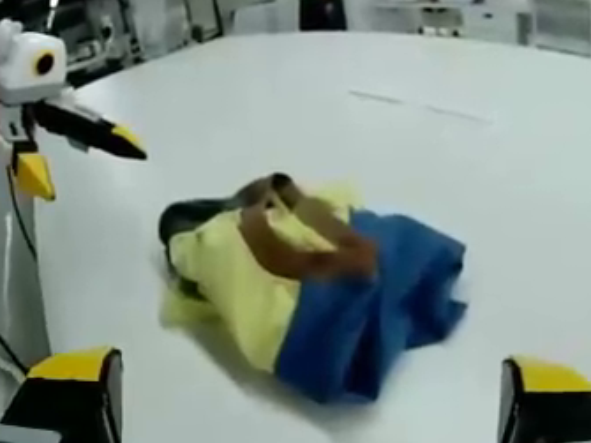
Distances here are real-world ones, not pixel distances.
**For the log: distance between pixel (364, 15) and pixel (44, 0)?**
approx. 199.4 in

**Say how far pixel (46, 152) is from pixel (327, 330).**
approx. 33.3 in

**Determine whether pixel (97, 180) is positioned at a distance of less than 40 in from the camera.**
yes

**Estimate depth: pixel (493, 62).**
approx. 27.5 in

**Is pixel (364, 15) nearer to the point the photo was taken from than pixel (44, 0)?**
yes

**Could you tell me how far apart pixel (97, 180) and pixel (493, 62) really are?**
approx. 32.5 in

**Range to pixel (166, 13)?**
approx. 194.4 in

**Can you tell how far pixel (327, 330) is from the camera?**
approx. 7.6 in

